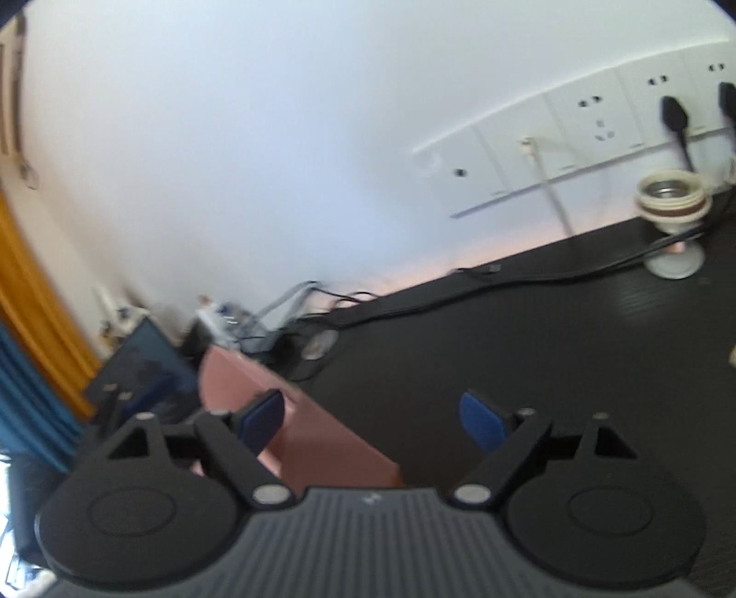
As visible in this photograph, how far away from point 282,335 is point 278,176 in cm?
27.2

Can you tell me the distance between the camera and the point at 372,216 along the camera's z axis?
44.8 centimetres

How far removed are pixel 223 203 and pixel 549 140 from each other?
0.518 meters

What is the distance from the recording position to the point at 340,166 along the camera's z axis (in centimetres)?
41.2

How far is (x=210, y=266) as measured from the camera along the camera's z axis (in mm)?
700

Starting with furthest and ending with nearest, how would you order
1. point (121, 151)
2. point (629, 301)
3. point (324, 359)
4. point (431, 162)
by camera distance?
point (121, 151) > point (324, 359) > point (431, 162) > point (629, 301)

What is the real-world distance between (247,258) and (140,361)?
365 mm

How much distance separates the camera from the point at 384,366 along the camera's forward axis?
1.249ft

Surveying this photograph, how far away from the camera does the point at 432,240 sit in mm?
434

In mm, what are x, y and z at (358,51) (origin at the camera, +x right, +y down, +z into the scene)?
(-13, -287, 293)

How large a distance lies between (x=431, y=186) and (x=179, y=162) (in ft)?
1.526

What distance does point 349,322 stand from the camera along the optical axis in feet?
1.665

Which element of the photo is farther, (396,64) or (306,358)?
(306,358)

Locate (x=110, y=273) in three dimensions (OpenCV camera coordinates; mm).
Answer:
(-1054, -164, 1082)

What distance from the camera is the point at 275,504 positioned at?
5.1 cm

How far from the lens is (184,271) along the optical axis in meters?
0.771

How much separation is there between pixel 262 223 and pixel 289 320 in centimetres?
20.8

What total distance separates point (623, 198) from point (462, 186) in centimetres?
18.7

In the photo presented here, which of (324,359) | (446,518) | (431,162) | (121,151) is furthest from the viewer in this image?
(121,151)

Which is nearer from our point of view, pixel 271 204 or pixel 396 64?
pixel 396 64

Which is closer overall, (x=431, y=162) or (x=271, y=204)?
(x=431, y=162)

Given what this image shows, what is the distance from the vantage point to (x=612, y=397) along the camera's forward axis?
181 mm

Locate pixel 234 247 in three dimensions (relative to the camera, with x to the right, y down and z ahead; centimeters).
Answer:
(-26.4, -12.9, 62.0)
